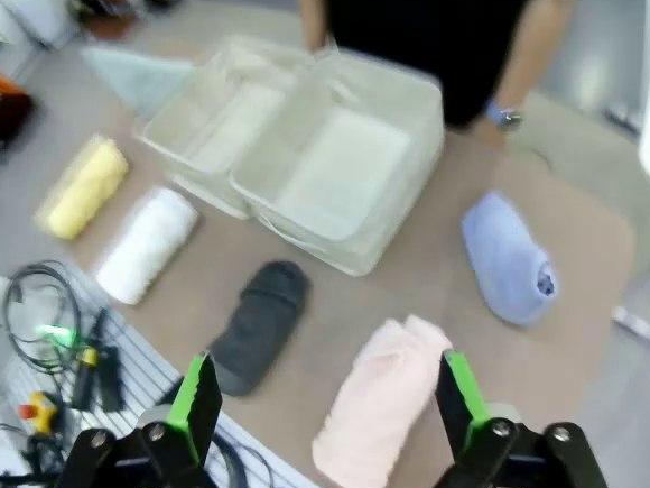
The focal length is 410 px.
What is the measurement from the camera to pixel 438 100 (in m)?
0.53

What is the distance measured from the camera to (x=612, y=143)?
153.6 centimetres

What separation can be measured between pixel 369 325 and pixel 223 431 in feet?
1.24

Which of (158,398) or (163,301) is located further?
(158,398)

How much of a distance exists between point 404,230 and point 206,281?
33.6 centimetres

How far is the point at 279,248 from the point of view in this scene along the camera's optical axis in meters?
0.66

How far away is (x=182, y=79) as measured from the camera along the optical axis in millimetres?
815

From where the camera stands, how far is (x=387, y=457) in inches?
17.67

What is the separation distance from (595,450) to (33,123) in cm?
403.8

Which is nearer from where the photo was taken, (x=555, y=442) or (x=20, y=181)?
(x=555, y=442)

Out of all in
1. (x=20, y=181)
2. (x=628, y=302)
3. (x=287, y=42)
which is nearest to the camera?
(x=628, y=302)

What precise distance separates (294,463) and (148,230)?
43.9cm

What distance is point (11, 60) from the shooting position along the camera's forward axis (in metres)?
2.82

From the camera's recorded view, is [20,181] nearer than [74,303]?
No

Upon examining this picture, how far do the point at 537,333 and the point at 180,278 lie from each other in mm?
582

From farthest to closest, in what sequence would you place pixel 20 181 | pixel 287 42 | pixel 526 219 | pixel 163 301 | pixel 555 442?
pixel 20 181, pixel 287 42, pixel 163 301, pixel 526 219, pixel 555 442

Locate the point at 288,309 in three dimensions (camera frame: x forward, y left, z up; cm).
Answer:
(56.4, 5.1, -9.1)

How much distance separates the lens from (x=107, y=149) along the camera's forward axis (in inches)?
30.27

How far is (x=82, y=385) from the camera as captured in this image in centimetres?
77.6

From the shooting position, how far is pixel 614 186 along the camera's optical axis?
4.801 feet

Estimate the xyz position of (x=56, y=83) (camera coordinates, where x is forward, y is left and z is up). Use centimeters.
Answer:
(271.0, 226.6, 134.4)

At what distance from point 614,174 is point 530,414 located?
1532mm

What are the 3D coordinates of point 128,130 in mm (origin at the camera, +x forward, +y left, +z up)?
(866, 469, 268)
